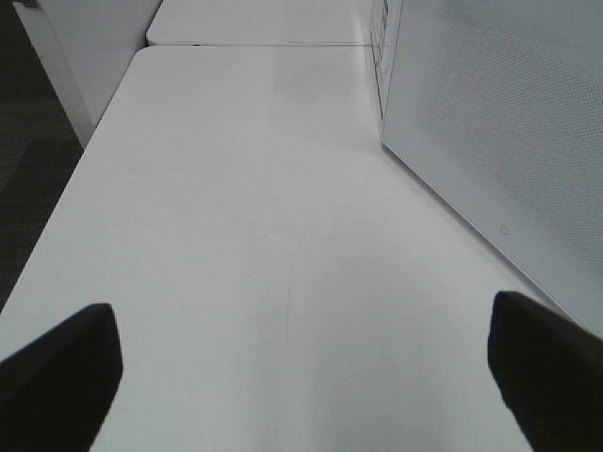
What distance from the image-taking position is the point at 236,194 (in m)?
0.503

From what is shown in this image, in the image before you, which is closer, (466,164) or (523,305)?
(523,305)

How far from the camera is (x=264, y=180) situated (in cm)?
51.7

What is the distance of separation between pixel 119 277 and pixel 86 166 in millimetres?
171

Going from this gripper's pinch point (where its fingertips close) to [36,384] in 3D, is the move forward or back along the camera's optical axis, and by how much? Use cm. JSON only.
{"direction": "back", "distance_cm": 3.5}

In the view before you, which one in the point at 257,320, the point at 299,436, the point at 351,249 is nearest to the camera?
the point at 299,436

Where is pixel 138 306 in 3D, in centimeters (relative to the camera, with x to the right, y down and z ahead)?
(-14.2, 8.9, 41.3)

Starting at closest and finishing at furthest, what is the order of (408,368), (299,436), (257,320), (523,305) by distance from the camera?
1. (523,305)
2. (299,436)
3. (408,368)
4. (257,320)

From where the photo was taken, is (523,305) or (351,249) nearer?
(523,305)

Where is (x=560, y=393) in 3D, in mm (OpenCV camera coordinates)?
(51, 37, 93)

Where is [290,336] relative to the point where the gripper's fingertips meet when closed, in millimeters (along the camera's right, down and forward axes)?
(-8, 78, 269)

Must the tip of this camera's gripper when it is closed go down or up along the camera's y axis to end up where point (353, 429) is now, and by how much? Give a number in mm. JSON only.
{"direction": "down", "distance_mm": 131}

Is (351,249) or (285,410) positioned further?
(351,249)

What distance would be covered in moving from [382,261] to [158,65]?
0.452 meters

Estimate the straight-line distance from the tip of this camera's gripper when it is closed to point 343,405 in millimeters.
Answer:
262

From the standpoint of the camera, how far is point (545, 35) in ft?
1.027

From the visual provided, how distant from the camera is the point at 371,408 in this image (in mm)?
350

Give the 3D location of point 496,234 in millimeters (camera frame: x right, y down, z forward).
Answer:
(180, 26, 429)

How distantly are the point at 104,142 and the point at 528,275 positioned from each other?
0.483 m

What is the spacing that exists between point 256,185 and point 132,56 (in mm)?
332

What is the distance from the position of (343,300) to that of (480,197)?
0.158m

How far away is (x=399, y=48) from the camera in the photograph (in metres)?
0.449

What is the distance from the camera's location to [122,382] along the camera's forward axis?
0.367 meters

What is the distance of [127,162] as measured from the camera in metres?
0.541

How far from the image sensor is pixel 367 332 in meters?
0.392

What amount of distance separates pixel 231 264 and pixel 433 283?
188 millimetres

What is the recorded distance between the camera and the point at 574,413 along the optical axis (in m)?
0.088
